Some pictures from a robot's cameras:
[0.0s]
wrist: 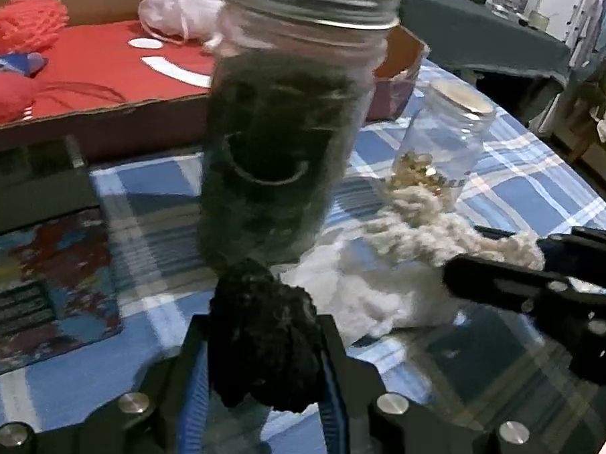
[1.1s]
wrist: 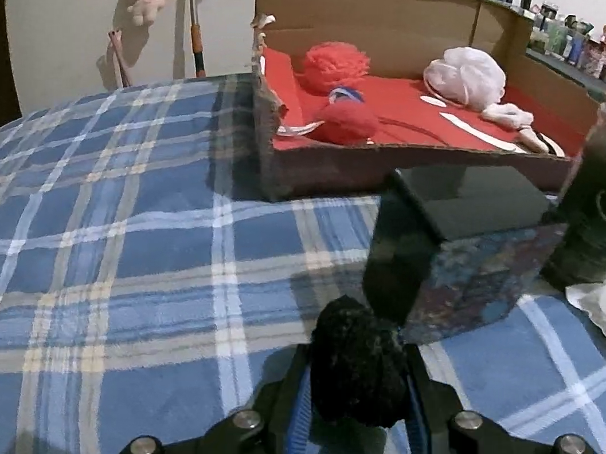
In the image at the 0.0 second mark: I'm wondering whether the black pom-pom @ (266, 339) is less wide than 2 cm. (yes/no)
no

